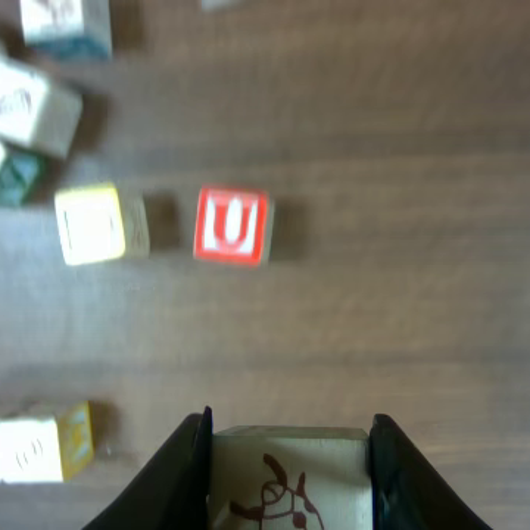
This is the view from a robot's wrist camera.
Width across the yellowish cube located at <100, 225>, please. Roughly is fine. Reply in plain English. For the yellowish cube located at <100, 225>, the width is 39 mm.
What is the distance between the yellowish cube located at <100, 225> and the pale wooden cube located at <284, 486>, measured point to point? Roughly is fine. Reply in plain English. The estimated distance from the pale wooden cube located at <284, 486> to the yellowish cube located at <100, 225> is 164 mm.
